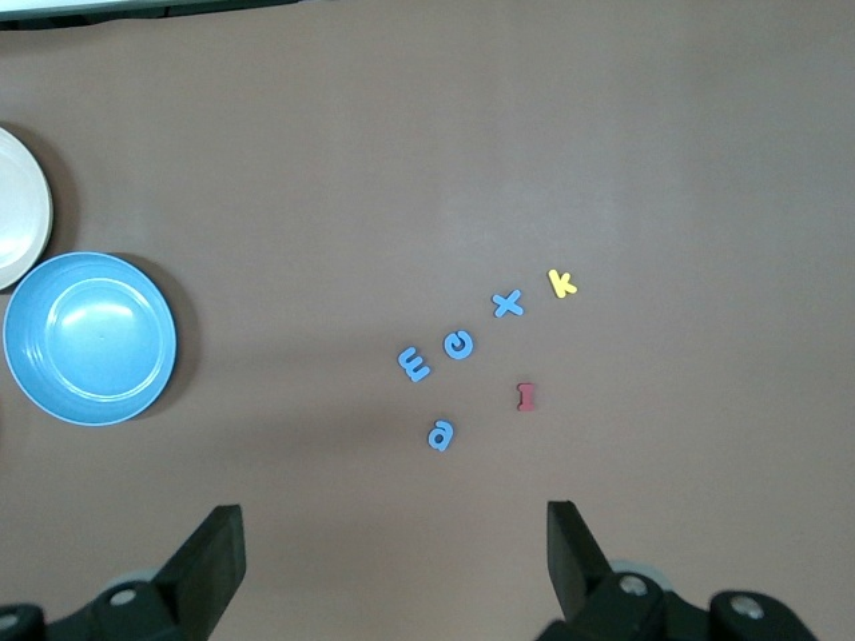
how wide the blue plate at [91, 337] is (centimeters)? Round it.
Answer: About 20 centimeters.
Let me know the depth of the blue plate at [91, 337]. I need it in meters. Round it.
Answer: It's about 0.60 meters away.
